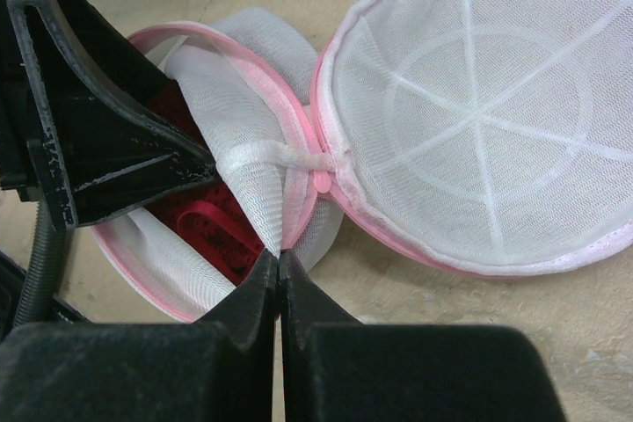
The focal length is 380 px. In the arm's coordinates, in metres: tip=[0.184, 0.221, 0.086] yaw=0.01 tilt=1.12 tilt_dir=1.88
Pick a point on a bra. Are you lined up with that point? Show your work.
Bra: pixel (205, 221)
Spot straight below the gripper: (350, 260)
Gap right in the picture ≈ -0.040 m
Gap up in the picture ≈ 0.016 m
Picture right, in the arm's axes = (cos(yaw), sin(yaw)) = (cos(0.01), sin(0.01)) = (1.000, 0.010)
Picture up, in the arm's axes = (-sin(yaw), cos(yaw)) = (-0.010, 1.000)
Move = gap right * picture right + gap up * picture up = -0.040 * (1.000, 0.010) + 0.016 * (-0.010, 1.000) = (-0.040, 0.016) m
Goal = tip + move = (0.184, 0.221) + (-0.040, 0.016) = (0.144, 0.237) m
Length of the move = sqrt((-0.040)^2 + 0.016^2) = 0.043 m
Lined up (within 0.02 m)? 0.043 >= 0.02, so no
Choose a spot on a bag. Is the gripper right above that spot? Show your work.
Bag: pixel (254, 115)
Spot straight below the gripper: (350, 260)
Gap right in the picture ≈ -0.011 m
Gap up in the picture ≈ 0.059 m
Picture right, in the arm's axes = (cos(yaw), sin(yaw)) = (cos(0.01), sin(0.01)) = (1.000, 0.010)
Picture up, in the arm's axes = (-sin(yaw), cos(yaw)) = (-0.010, 1.000)
Move = gap right * picture right + gap up * picture up = -0.011 * (1.000, 0.010) + 0.059 * (-0.010, 1.000) = (-0.012, 0.059) m
Goal = tip + move = (0.184, 0.221) + (-0.012, 0.059) = (0.172, 0.280) m
Length of the move = sqrt((-0.012)^2 + 0.059^2) = 0.060 m
Lined up (within 0.02 m)? 0.060 >= 0.02, so no
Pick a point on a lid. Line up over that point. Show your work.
Lid: pixel (475, 132)
Spot straight below the gripper: (350, 260)
Gap right in the picture ≈ 0.068 m
Gap up in the picture ≈ 0.062 m
Picture right, in the arm's axes = (cos(yaw), sin(yaw)) = (cos(0.01), sin(0.01)) = (1.000, 0.010)
Picture up, in the arm's axes = (-sin(yaw), cos(yaw)) = (-0.010, 1.000)
Move = gap right * picture right + gap up * picture up = 0.068 * (1.000, 0.010) + 0.062 * (-0.010, 1.000) = (0.067, 0.063) m
Goal = tip + move = (0.184, 0.221) + (0.067, 0.063) = (0.251, 0.284) m
Length of the move = sqrt(0.067^2 + 0.063^2) = 0.092 m
Lined up before moving (within 0.02 m)? 0.092 >= 0.02, so no
